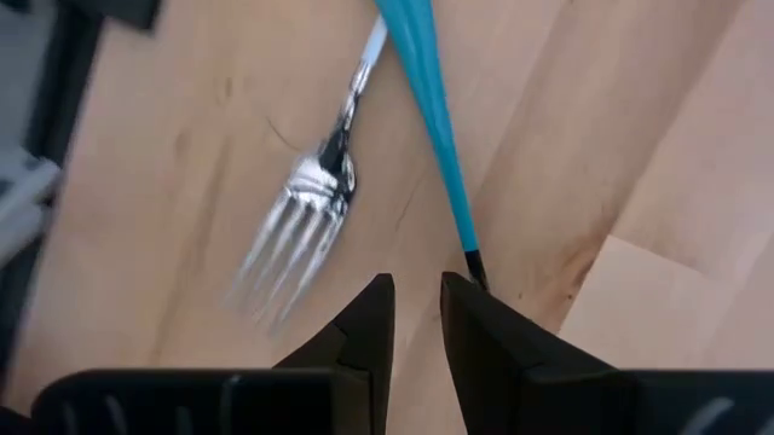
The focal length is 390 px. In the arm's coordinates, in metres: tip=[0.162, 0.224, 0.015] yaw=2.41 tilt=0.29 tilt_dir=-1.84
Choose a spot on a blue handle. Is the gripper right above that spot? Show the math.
Blue handle: at (432, 110)
Going straight down, the gripper lands at: (424, 265)
Error right in the picture ≈ 0.003 m
Error up in the picture ≈ 0.049 m
Picture right, in the arm's axes = (cos(yaw), sin(yaw)) = (cos(2.41), sin(2.41)) = (-0.744, 0.668)
Picture up, in the arm's axes = (-sin(yaw), cos(yaw)) = (-0.668, -0.744)
Move = error right × picture right + error up × picture up = 0.003 × (-0.744, 0.668) + 0.049 × (-0.668, -0.744) = (-0.035, -0.034) m
New position = tip + move = (0.162, 0.224) + (-0.035, -0.034) = (0.127, 0.190) m
Distance to move = √((-0.035)² + (-0.034)²) = 0.049 m
Lined up (within 0.02 m)? 0.049 ≥ 0.02, so no
